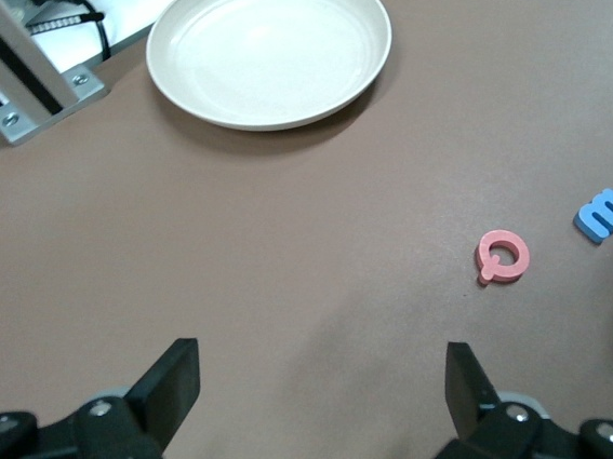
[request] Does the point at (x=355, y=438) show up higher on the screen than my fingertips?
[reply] No.
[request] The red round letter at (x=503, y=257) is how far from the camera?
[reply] 0.270 meters.
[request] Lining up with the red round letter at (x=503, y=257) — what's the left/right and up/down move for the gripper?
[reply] 0.110 meters right, 0.018 meters up.
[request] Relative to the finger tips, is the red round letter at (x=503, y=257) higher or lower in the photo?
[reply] Higher.
